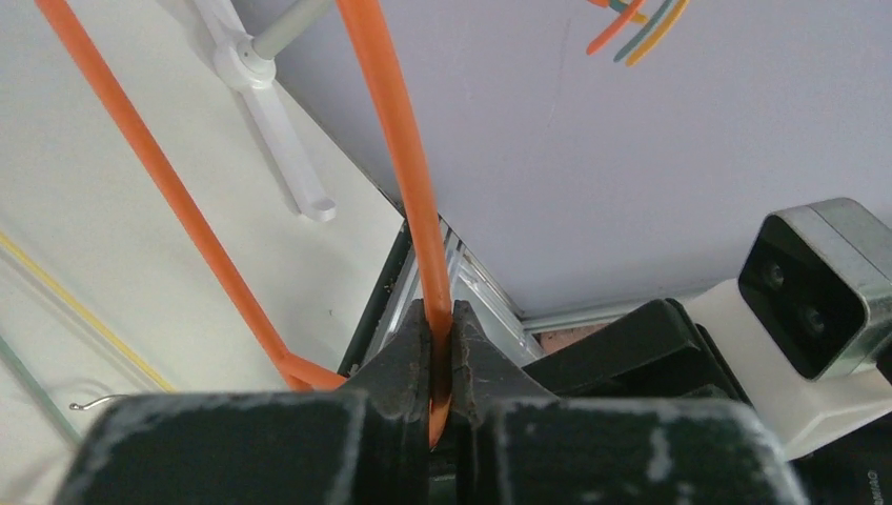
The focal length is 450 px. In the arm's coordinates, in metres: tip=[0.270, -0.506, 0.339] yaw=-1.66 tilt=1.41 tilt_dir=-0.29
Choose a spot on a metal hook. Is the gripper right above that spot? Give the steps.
Metal hook: pixel (76, 407)
Going straight down, the gripper lands at: (108, 394)
Error right in the image ~ -0.017 m
Error up in the image ~ -0.012 m
Image right, in the arm's axes = (cos(yaw), sin(yaw)) = (cos(-1.66), sin(-1.66)) = (-0.089, -0.996)
Image up, in the arm's axes = (-sin(yaw), cos(yaw)) = (0.996, -0.089)
Move = error right * image right + error up * image up = -0.017 * (-0.089, -0.996) + (-0.012) * (0.996, -0.089) = (-0.010, 0.018) m
Target = tip + move = (0.270, -0.506) + (-0.010, 0.018) = (0.260, -0.488) m
Length of the move = sqrt((-0.010)**2 + 0.018**2) = 0.021 m
Lined up (within 0.02 m)? 0.021 >= 0.02, so no
